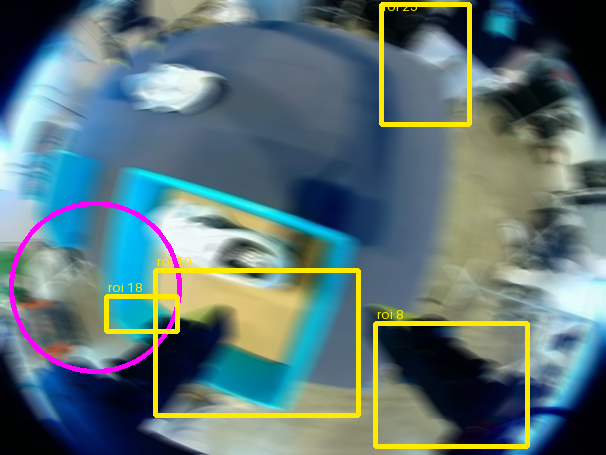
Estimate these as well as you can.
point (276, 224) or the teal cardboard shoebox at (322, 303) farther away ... Point (276, 224).
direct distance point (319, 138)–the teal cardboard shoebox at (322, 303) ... 31.1 cm.
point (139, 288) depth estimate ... 33.1 cm.
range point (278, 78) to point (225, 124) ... 17.6 cm.
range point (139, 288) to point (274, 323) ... 31.9 cm.
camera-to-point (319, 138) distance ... 37.6 cm.
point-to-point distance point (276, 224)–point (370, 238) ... 18.2 cm.
